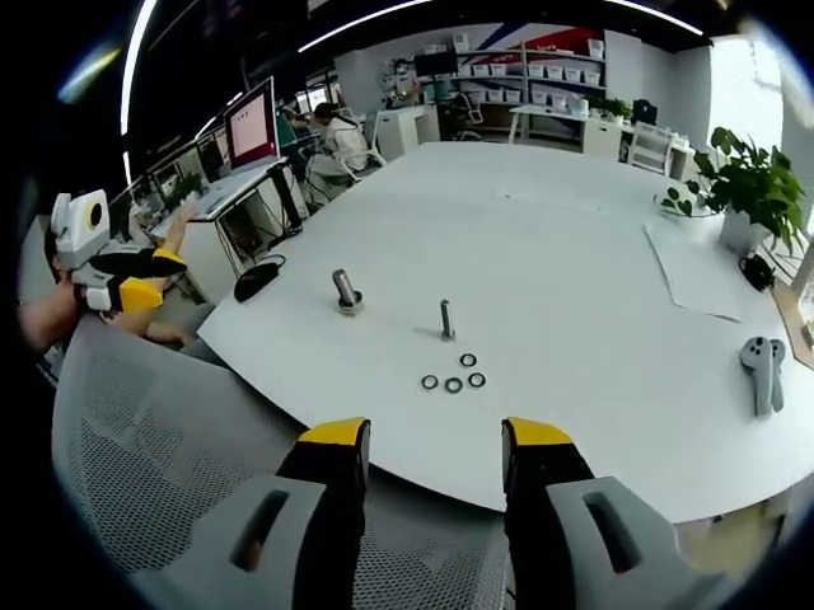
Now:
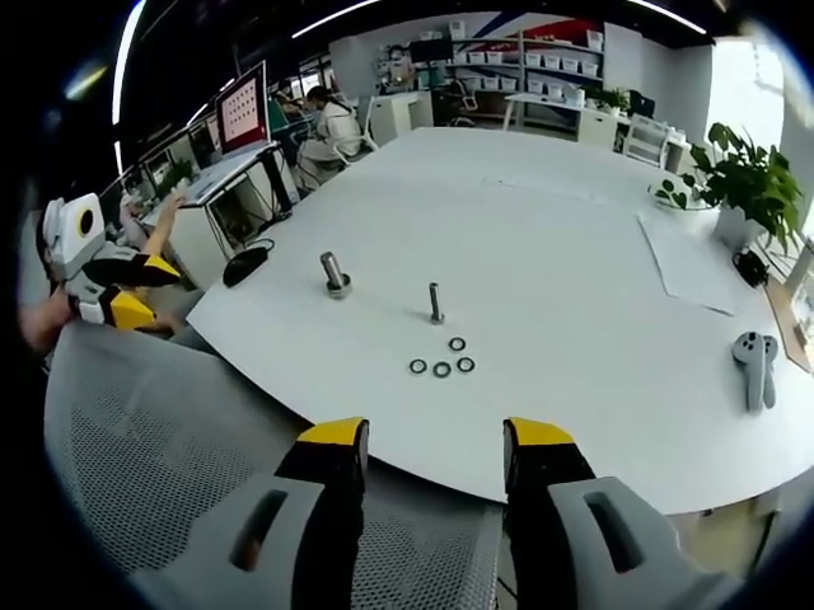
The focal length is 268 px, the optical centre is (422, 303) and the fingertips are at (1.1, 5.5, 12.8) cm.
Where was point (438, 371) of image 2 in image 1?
[449, 387]
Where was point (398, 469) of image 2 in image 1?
[404, 480]
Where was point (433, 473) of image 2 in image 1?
[438, 484]
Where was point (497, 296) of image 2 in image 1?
[507, 312]
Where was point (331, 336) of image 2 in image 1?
[342, 352]
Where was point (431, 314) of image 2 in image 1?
[442, 331]
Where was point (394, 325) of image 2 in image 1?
[405, 342]
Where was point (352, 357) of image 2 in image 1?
[364, 373]
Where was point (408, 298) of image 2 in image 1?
[420, 314]
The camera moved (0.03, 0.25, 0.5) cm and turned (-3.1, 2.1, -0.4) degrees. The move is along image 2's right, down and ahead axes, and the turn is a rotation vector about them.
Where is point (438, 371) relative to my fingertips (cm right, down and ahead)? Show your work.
In image 1: (449, 387)
Lens distortion: small
Without the rotation = (449, 387) rotated by (3.1, -2.1, 0.4) degrees = (438, 371)
Disparity in x = 438 - 438 = 0 px, too small to triangulate
Depth by eye ~ 27.9 cm
Right of the camera ~ 1.7 cm
Down from the camera ~ 7.3 cm
Offset = (right, down, depth) - fingertips = (1.7, 7.3, 27.9) - (1.1, 5.5, 12.8) = (0.6, 1.8, 15.1) cm
If I closed now, would that point be between the fingertips? no
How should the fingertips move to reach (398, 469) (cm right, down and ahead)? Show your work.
In image 1: (404, 480)
Lens distortion: too large to triangulate
Depth by eye ~ 21.7 cm
Right of the camera ~ -2.2 cm
Down from the camera ~ 15.7 cm
Offset = (right, down, depth) - fingertips = (-2.2, 15.7, 21.7) - (1.1, 5.5, 12.8) = (-3.3, 10.2, 8.9) cm
If I closed now, would that point be between the fingertips? no
